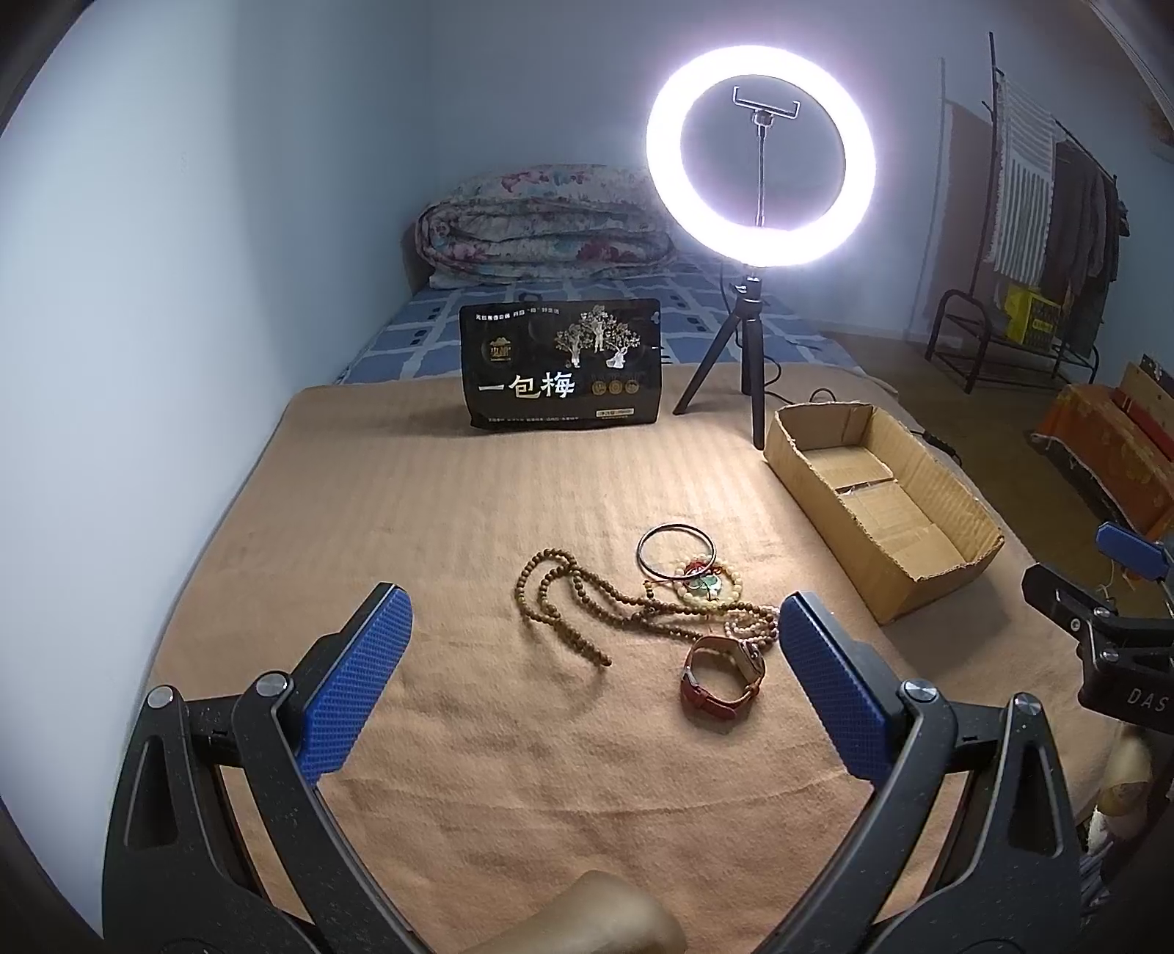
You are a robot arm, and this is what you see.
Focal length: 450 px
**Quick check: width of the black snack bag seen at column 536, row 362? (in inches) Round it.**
Around 6 inches across.

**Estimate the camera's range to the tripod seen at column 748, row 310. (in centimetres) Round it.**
That's 49 centimetres.

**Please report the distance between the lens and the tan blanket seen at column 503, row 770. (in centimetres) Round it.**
Its depth is about 24 centimetres.

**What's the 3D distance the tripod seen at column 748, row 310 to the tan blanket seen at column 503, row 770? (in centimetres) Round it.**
It comes to 52 centimetres.

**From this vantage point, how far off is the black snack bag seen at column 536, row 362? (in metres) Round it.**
0.52 metres, roughly.

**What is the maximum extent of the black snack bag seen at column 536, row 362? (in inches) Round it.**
9 inches end to end.

